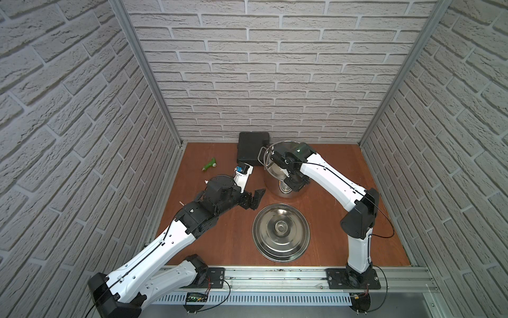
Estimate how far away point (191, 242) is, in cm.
48.3
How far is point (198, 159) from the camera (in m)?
1.149
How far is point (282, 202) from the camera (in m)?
0.972
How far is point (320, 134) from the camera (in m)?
1.223
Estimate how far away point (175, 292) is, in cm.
57.3
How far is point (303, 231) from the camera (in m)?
0.871
